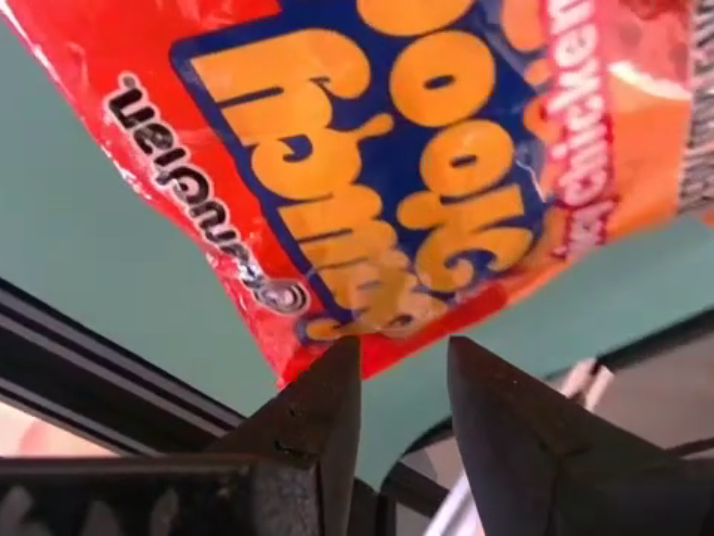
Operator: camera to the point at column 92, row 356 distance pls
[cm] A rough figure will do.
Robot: 24
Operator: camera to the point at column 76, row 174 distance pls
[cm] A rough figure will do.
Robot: 17
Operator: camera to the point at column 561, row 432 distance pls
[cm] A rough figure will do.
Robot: 6
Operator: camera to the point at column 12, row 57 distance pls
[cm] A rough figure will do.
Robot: 14
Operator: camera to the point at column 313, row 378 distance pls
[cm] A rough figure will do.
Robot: 8
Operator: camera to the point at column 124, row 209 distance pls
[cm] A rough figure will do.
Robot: 18
